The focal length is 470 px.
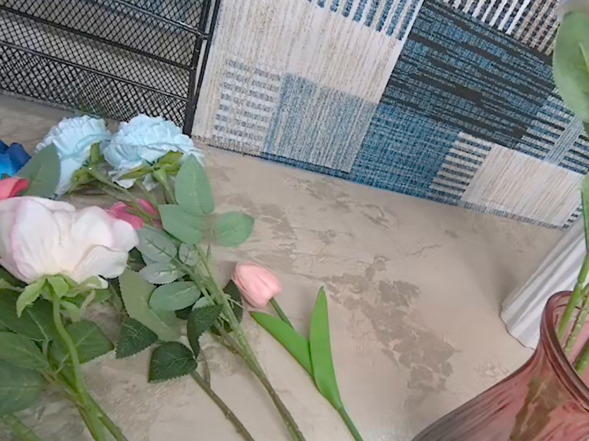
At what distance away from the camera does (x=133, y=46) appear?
0.567m

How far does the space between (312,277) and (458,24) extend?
34.9 cm

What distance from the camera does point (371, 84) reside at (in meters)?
0.631

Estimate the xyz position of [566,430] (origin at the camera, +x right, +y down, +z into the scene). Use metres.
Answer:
(0.166, 0.122, 0.253)

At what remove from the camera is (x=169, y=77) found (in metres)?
0.588

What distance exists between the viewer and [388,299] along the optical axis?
0.545m

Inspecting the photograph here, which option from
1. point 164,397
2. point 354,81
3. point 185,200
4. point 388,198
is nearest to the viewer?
point 164,397

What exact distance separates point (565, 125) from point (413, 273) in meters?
0.366

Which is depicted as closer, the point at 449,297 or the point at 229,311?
the point at 229,311

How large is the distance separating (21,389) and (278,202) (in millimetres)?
324

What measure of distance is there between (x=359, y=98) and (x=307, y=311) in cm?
28.7

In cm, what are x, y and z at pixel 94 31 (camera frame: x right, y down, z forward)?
(-18.6, -17.2, 55.7)

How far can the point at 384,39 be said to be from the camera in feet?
1.952

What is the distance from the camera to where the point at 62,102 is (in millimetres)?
595

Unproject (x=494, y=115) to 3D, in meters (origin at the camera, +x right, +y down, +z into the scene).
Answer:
(0.298, -0.150, 0.676)

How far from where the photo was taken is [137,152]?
0.455 m

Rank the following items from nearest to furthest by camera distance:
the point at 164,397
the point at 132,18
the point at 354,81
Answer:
the point at 164,397, the point at 132,18, the point at 354,81

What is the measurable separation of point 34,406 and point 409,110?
511mm

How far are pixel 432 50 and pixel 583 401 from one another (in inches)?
19.07

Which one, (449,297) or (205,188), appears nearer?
(205,188)

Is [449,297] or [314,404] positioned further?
[449,297]

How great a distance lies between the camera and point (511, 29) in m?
0.595

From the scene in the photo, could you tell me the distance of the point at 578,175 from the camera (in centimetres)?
76.3
